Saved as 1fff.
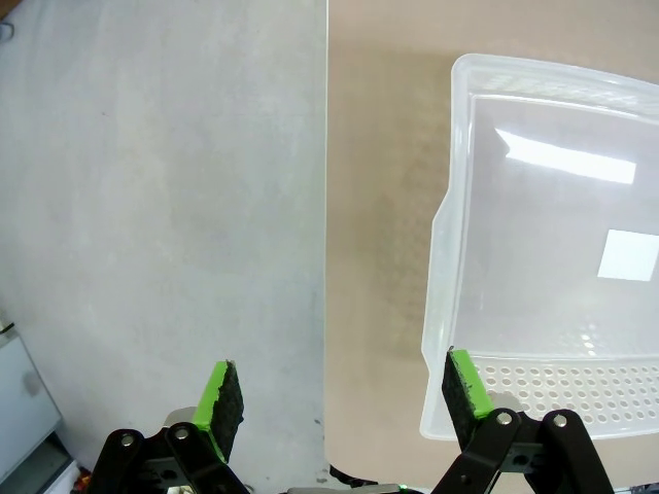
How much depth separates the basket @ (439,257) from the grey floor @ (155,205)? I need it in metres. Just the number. 1.23
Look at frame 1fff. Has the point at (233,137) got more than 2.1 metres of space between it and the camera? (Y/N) N
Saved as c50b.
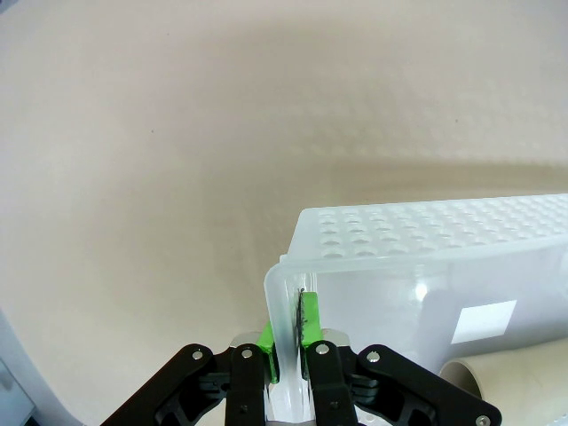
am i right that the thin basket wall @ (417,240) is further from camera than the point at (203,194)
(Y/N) N
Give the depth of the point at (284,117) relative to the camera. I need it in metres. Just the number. 0.17
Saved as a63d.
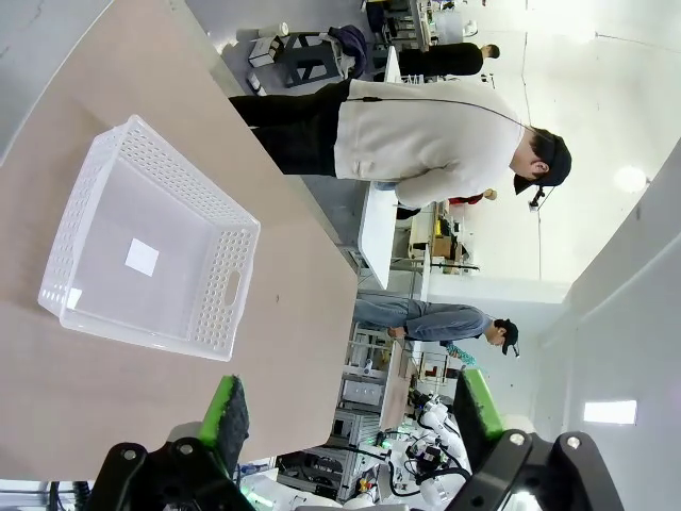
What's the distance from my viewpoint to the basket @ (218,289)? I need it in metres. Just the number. 0.55
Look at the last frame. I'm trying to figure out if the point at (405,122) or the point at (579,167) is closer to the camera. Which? point at (405,122)
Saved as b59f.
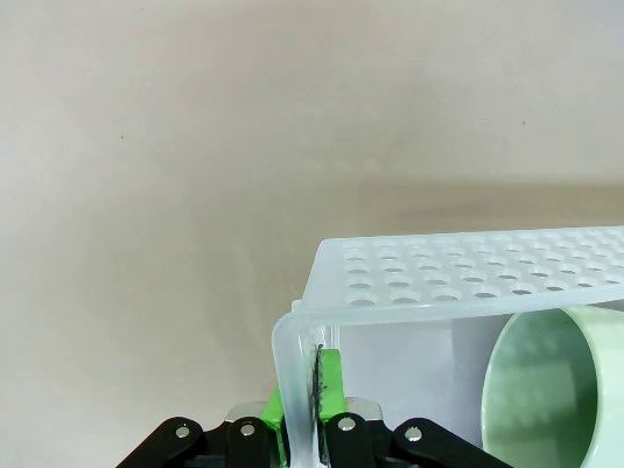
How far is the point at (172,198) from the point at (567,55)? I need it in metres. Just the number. 0.19
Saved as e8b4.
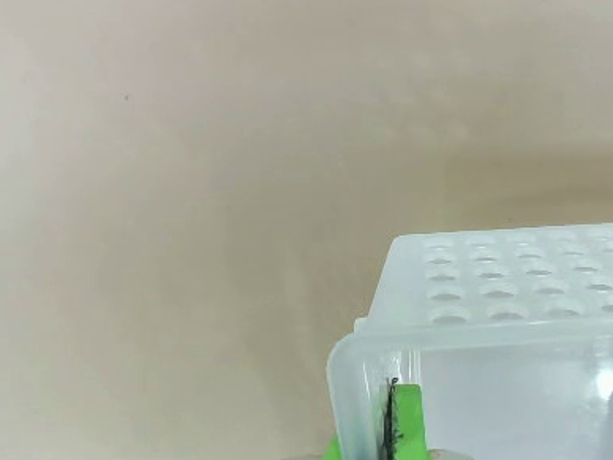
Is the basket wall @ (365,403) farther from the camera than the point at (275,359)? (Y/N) N
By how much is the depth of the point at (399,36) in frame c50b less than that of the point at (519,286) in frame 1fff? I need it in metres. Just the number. 0.09
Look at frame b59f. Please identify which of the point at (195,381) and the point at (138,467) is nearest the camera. point at (138,467)
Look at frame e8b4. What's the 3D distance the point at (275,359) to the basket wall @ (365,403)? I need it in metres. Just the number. 0.11
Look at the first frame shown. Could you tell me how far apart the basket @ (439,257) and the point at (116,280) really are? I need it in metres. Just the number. 1.83
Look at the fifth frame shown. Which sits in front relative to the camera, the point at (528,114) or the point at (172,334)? point at (528,114)
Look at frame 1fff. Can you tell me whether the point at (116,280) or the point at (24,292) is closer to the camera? point at (116,280)
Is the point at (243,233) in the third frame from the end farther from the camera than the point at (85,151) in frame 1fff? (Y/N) N
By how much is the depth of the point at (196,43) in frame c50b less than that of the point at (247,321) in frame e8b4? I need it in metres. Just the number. 0.05
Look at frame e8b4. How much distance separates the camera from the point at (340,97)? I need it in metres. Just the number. 0.18
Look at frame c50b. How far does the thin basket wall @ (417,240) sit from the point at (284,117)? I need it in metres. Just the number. 0.10
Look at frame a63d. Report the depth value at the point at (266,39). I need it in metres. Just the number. 2.07
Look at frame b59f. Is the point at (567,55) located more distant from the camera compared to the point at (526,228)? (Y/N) N
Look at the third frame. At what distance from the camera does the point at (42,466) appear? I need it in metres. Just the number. 0.28
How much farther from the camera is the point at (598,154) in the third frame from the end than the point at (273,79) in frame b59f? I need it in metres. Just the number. 3.74
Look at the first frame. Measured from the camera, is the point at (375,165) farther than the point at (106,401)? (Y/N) N
